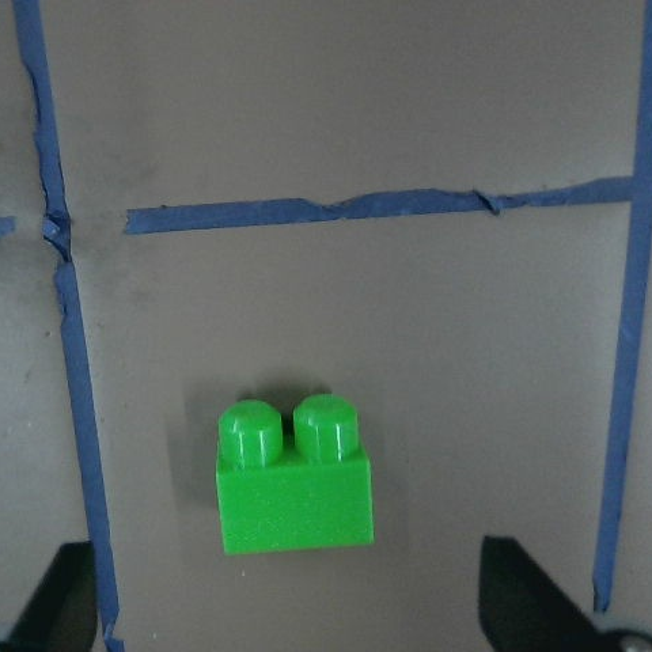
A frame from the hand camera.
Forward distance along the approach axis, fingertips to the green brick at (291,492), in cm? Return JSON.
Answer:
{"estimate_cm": 9.6}
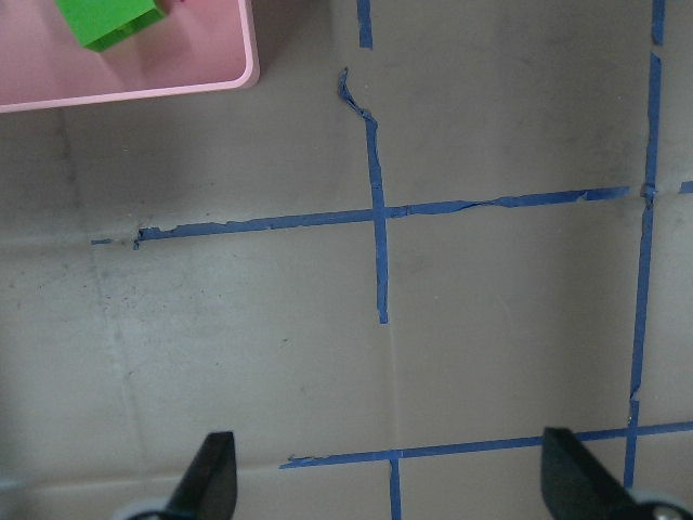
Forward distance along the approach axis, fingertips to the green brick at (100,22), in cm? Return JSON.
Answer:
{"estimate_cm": 22.1}
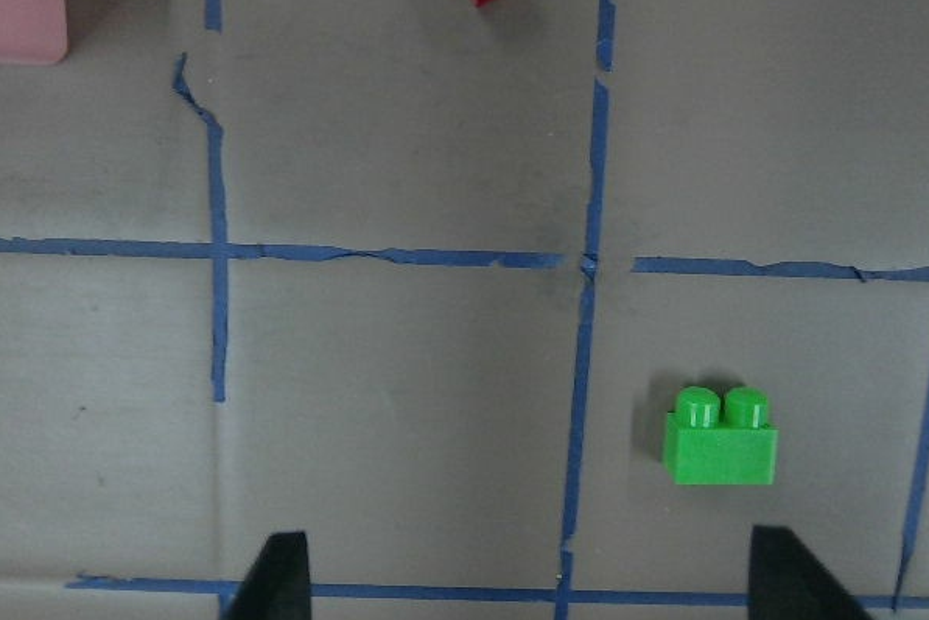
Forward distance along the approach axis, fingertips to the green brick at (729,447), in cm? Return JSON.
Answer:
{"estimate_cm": 29.3}
